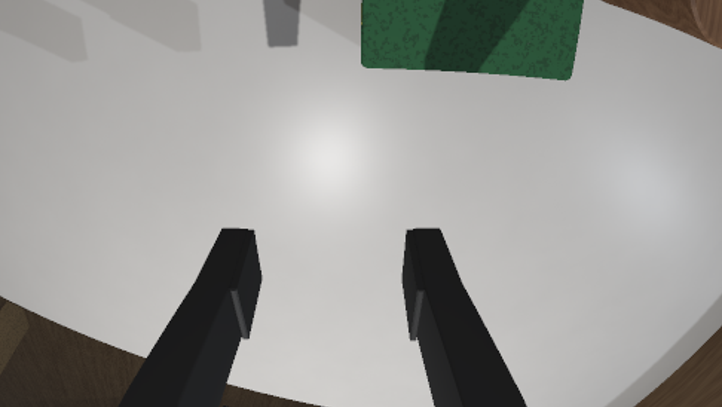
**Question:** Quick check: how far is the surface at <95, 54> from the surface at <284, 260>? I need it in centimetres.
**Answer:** 18 cm

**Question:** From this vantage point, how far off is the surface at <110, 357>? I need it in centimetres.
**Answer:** 151 cm

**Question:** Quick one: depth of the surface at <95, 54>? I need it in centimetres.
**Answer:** 20 cm

